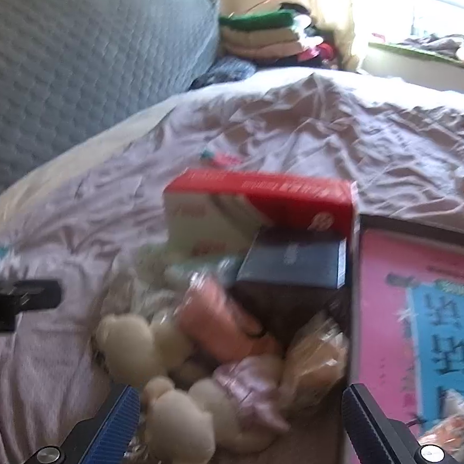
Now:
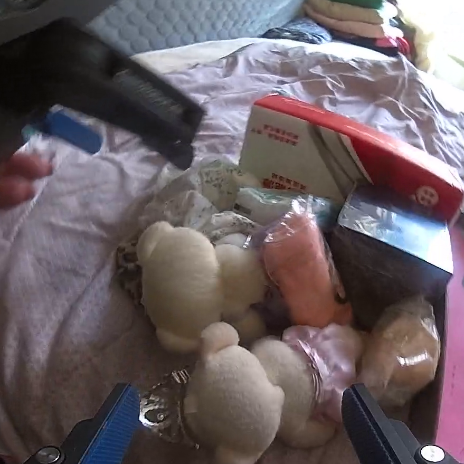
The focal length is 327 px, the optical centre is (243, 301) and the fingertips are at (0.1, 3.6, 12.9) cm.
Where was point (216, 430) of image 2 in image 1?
[169, 450]
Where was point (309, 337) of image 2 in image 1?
[229, 371]
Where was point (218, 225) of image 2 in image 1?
[150, 306]
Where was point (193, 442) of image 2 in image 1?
[157, 460]
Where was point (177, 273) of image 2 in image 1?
[126, 349]
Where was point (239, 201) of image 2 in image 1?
[167, 279]
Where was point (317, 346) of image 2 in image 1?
[235, 376]
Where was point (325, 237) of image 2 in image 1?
[229, 292]
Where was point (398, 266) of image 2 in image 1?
[295, 297]
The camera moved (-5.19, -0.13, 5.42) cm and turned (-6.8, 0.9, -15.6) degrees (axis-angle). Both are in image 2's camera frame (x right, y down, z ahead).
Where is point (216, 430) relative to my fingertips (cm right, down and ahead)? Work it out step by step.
In image 1: (169, 450)
Lens distortion: too large to triangulate
Depth ≈ 11.9 cm
Right of the camera ≈ -1.0 cm
Down from the camera ≈ 5.0 cm
Offset = (right, down, depth) - fingertips = (-1.0, 5.0, 11.9) - (0.1, 3.6, 12.9) = (-1.1, 1.4, -1.0) cm
Would closing now pinch that exact spot? maybe
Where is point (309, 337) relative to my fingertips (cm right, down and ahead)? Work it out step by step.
In image 1: (229, 371)
Lens distortion: small
With the camera's turn undone = (229, 371) rotated by (6.8, -0.9, 15.6) degrees = (211, 325)
Disparity in x = 211 - 309 = -98 px
Pixels from centre = 211 - 243 = -32 px
Depth = (focal length * move right - pixels from centre * move ahead) / disparity = (327 * (-5.19) - (-32) * 5.42) / (-98) = (-1697.13 - (-173.44)) / (-98) = -1523.69 / (-98) = 15.5 cm
Right of the camera = (x - centre x) * depth / focal length = (309 - 243) * 15.5 / 327 = 3.1 cm
Down from the camera = (y - centre y) * depth / focal length = (337 - 301) * 15.5 / 327 = 1.7 cm
Offset = (right, down, depth) - fingertips = (3.1, 1.7, 15.5) - (0.1, 3.6, 12.9) = (3.0, -1.9, 2.6) cm
Would closing now pinch that exact spot? no
